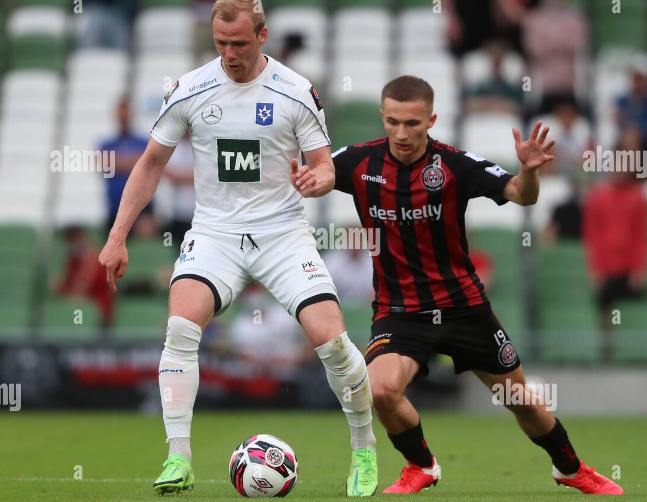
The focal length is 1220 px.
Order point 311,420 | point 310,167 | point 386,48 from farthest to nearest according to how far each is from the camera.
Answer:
point 386,48
point 311,420
point 310,167

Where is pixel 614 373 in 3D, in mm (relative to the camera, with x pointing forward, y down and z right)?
(15393, 1557, 3687)

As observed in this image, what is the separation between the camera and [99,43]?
19.9 meters

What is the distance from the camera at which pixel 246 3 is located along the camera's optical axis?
6.40 m

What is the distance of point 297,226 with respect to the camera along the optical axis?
22.4 ft

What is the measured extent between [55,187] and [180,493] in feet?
42.1

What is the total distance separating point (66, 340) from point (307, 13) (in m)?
7.58

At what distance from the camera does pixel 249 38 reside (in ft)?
21.2

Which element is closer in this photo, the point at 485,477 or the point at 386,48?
the point at 485,477

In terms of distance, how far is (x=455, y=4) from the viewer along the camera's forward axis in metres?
18.7

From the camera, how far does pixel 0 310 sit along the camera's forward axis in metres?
16.6

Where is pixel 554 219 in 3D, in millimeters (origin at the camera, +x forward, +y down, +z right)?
(16386, -431, 3110)

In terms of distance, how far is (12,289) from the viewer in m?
16.9

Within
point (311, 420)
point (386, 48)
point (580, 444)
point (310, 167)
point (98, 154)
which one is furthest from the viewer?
point (386, 48)

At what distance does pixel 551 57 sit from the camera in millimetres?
17853

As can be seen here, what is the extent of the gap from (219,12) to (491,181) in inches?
70.2

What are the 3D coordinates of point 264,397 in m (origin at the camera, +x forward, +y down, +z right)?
(15.28, 1.84, -0.74)

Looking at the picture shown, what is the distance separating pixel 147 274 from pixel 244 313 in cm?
161

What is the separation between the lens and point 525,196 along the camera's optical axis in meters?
6.62

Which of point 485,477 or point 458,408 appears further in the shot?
point 458,408

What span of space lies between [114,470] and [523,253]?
9.62m

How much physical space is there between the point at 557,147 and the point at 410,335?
10.2 m

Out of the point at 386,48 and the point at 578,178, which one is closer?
the point at 578,178
